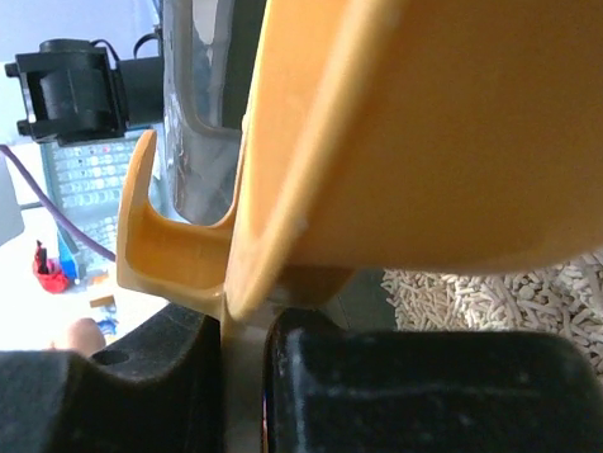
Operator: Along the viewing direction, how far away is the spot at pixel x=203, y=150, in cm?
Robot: Roughly 16 centimeters
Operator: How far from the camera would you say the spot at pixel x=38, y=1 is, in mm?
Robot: Roughly 639 millimeters
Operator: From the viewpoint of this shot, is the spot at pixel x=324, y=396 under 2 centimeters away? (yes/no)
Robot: No
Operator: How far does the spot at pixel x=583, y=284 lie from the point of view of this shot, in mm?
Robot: Roughly 112 millimeters
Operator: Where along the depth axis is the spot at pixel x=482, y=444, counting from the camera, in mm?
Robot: Roughly 34 millimeters
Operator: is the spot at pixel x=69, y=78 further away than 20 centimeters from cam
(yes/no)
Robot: Yes
